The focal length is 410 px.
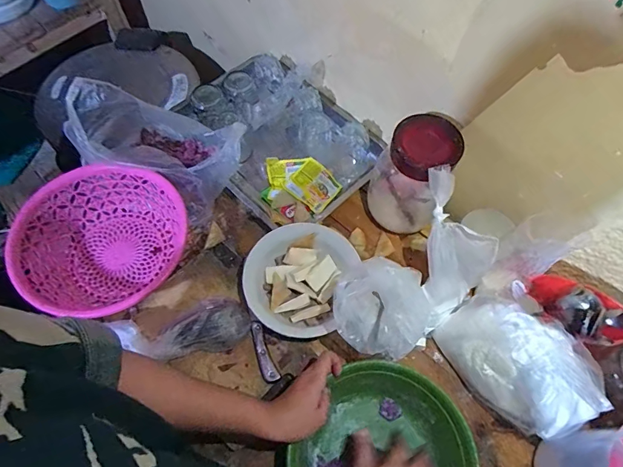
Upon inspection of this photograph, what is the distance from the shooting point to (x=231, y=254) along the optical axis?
2.419 ft

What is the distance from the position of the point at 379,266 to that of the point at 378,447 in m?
0.268

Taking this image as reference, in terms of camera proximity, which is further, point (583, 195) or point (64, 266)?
point (64, 266)

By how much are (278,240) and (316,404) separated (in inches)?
10.47

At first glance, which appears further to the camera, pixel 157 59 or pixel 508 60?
pixel 157 59

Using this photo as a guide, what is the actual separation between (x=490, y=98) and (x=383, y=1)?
0.689ft

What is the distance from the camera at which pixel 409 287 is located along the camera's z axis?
21.56 inches

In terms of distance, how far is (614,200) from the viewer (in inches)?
21.02

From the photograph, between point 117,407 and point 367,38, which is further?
point 367,38

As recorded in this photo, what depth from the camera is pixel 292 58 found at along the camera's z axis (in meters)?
0.817

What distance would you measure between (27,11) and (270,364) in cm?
115.7

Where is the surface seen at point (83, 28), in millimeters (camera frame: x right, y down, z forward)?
(-634, -570, 1138)

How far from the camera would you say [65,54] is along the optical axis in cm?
112.4

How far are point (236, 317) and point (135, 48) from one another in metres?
0.803

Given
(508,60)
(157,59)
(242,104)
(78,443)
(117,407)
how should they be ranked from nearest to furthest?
(78,443) < (117,407) < (508,60) < (242,104) < (157,59)

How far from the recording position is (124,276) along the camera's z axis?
704 mm

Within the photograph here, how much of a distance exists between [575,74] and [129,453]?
1.922 ft

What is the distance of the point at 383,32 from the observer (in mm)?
640

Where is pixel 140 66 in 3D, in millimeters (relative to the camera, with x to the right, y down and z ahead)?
(-437, -426, 1043)

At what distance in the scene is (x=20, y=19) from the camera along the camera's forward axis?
108.0 centimetres

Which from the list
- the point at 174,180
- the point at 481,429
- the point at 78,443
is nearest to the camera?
the point at 78,443

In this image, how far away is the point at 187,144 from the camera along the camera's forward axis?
0.754 meters

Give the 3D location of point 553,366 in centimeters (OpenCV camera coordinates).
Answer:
(30.3, 16.7, 51.3)
